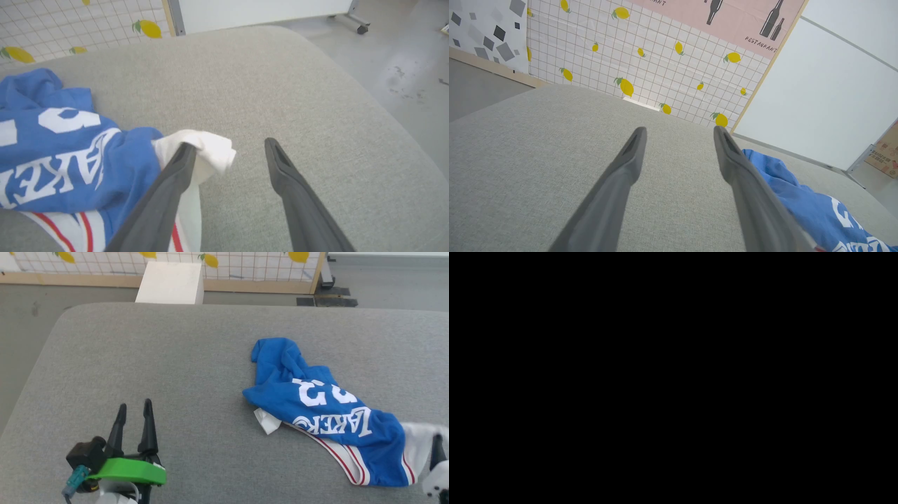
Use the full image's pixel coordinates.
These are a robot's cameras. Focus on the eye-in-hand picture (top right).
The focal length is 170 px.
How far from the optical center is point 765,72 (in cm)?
88.6

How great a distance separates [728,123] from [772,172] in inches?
27.61

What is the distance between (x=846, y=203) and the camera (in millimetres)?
385

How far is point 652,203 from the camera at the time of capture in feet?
0.740

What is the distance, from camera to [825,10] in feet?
2.786

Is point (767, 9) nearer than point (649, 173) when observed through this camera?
No

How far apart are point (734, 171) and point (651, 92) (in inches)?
36.43

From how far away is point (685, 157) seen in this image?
1.068 ft

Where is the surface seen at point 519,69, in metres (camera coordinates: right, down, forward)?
(-0.887, -0.288, 0.950)

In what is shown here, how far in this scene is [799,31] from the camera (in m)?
0.914

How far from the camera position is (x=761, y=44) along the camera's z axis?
830 mm

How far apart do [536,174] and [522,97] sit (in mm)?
244

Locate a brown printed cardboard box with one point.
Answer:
[886, 154]

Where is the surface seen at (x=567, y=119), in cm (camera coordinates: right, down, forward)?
(-19.9, 0.1, 31.8)

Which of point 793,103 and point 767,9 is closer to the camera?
point 767,9

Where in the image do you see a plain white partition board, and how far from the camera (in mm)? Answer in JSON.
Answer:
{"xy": [827, 98], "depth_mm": 1080}

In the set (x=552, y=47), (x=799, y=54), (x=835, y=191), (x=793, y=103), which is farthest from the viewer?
(x=793, y=103)

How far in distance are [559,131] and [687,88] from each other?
0.741 meters

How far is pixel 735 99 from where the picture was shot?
957 millimetres
